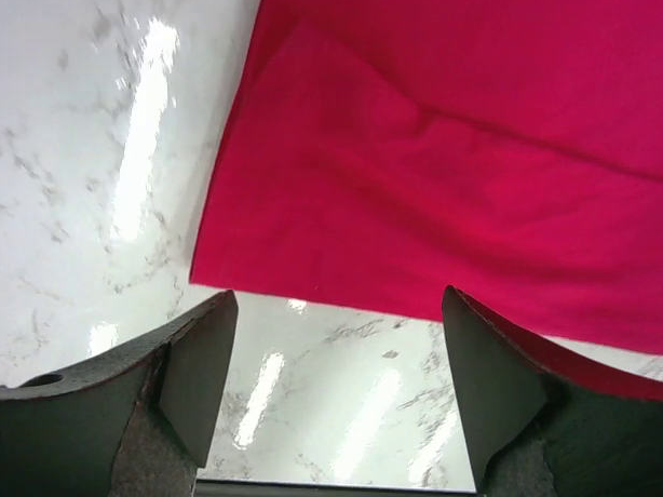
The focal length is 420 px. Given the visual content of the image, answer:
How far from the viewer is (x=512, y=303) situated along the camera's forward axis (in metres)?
0.291

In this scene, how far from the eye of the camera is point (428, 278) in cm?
26.8

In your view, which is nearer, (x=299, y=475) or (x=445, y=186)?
(x=445, y=186)

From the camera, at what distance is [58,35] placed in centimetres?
18.0

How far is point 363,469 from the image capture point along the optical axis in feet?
1.143

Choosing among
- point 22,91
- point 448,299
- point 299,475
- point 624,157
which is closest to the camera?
point 448,299

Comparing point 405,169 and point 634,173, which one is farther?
point 634,173

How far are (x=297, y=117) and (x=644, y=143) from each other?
0.215 metres

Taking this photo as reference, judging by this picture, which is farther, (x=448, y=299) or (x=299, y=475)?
(x=299, y=475)

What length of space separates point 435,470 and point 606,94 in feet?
1.051

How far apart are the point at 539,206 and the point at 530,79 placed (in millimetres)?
79

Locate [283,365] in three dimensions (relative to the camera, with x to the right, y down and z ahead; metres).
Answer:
(-0.032, 0.078, 0.282)

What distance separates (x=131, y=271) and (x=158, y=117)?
86 mm

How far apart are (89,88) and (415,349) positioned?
0.246 m

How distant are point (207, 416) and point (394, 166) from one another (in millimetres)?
162

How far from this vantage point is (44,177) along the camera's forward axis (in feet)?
0.668

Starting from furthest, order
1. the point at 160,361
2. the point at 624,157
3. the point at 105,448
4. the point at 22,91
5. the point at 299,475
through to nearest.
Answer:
the point at 299,475 → the point at 624,157 → the point at 22,91 → the point at 160,361 → the point at 105,448

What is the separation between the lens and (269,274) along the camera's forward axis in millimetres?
245

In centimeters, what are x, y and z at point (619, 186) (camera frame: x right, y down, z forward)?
(18.5, -4.0, 26.6)

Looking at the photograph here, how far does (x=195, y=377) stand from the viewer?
10.9cm

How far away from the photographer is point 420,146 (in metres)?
0.229

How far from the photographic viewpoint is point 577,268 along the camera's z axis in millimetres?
290

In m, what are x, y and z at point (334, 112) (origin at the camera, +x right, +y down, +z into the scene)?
(0.001, -0.068, 0.213)
